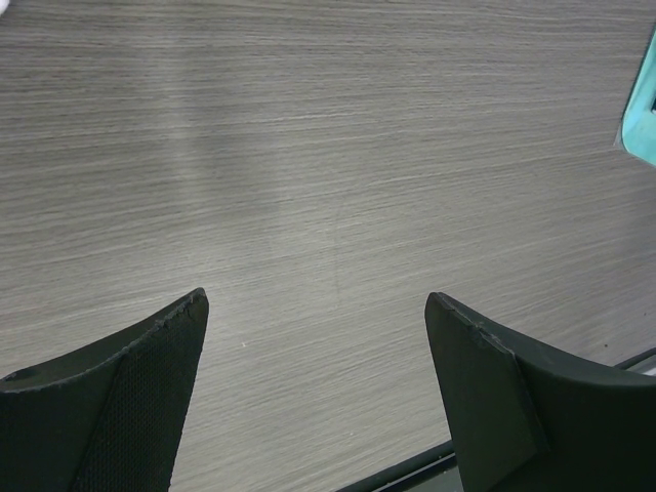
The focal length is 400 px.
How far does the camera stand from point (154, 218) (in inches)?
9.77

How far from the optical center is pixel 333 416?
0.35 m

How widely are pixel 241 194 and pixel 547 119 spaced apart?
0.960 feet

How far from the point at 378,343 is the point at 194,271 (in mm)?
170

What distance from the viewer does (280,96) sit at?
10.34 inches

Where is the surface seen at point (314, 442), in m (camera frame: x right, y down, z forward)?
(-0.013, 0.167, 0.345)

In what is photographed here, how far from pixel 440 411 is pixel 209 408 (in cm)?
23.3

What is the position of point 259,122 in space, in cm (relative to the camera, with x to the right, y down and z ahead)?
(-4.5, -8.2, 26.1)

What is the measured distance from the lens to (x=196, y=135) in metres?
0.25

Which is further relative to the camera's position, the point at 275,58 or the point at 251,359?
the point at 251,359

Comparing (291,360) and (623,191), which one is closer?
(291,360)

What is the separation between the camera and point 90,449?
0.07 metres

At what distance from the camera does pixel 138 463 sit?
0.300ft

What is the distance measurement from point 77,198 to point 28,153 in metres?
0.03

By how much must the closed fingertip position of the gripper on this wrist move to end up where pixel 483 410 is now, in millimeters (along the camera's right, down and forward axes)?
(41, 22, -51)

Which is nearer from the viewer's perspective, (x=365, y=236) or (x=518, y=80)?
(x=365, y=236)

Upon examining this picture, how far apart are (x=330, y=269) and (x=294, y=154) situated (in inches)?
3.57

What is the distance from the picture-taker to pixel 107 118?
0.738ft

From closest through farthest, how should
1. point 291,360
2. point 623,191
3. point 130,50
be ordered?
point 130,50, point 291,360, point 623,191

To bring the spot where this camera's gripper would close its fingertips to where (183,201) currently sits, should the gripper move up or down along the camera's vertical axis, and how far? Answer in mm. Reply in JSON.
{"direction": "up", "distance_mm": 48}

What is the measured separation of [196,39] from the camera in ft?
0.77

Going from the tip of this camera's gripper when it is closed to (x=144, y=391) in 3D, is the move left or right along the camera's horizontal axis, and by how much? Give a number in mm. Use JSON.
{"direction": "left", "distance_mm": 40}

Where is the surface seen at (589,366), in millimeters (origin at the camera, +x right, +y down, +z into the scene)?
(51, 23, 78)

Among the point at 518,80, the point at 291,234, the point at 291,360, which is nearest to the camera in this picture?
the point at 291,234

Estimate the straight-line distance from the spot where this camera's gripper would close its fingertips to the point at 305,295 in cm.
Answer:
15.9

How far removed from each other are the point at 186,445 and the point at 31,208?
192 millimetres

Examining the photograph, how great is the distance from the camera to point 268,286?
0.29m
